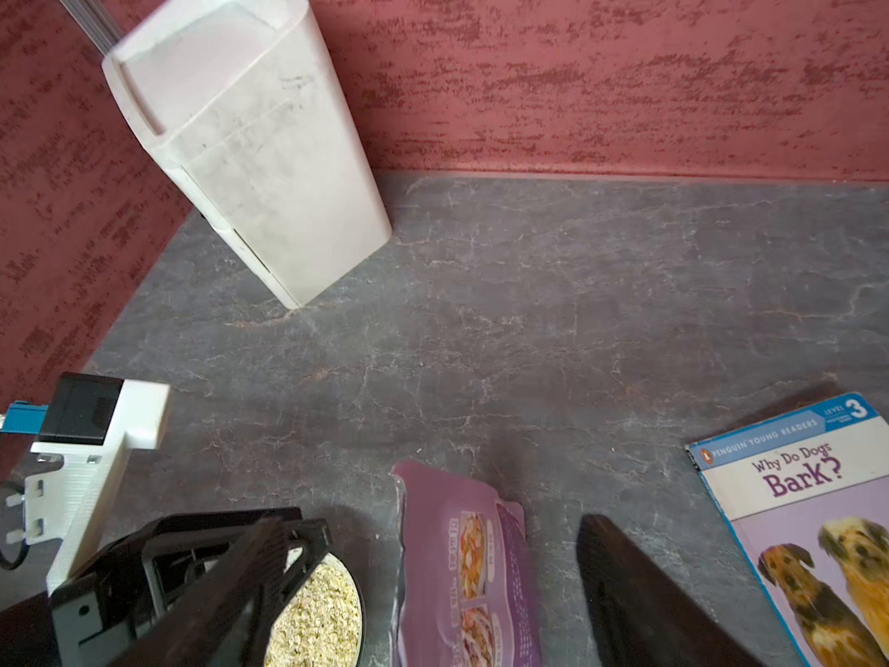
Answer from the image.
To be level with the dog book, the gripper must still advance 15 cm.
With respect to the fingers, the dog book is located on the right.
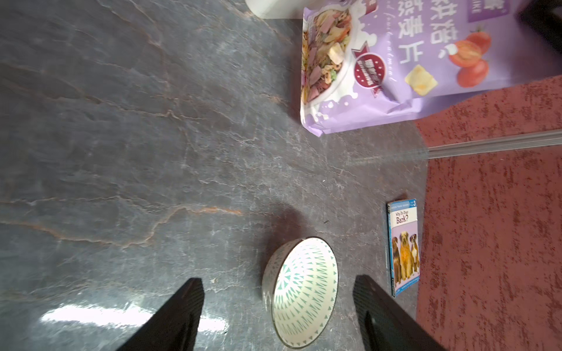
To be level with the bowl at (299, 282), the gripper must still advance 13 cm.
With respect to the fingers, the bowl at (299, 282) is located on the right.
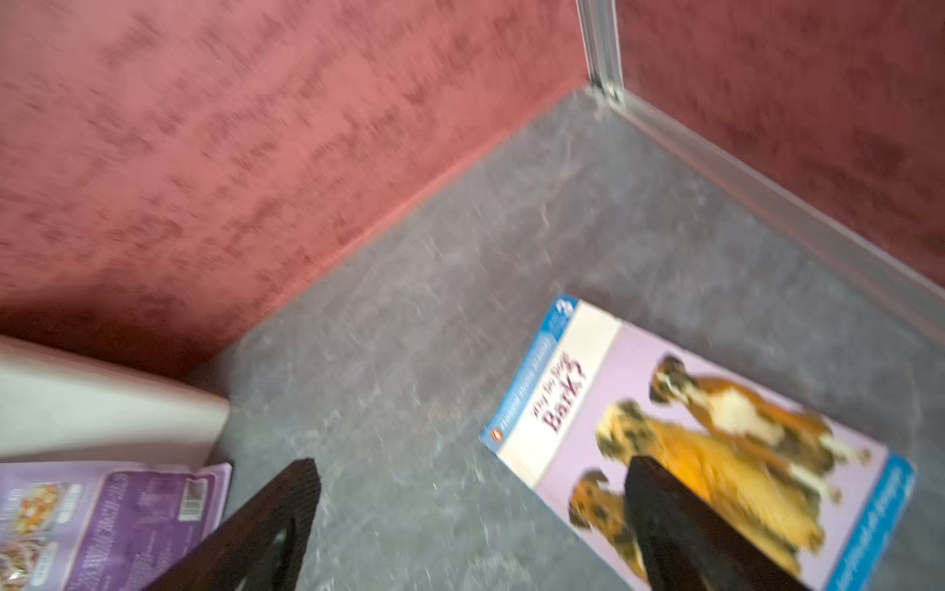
To be level with the dog book, the gripper must still advance 14 cm.
With respect to the fingers, the dog book is located on the right.
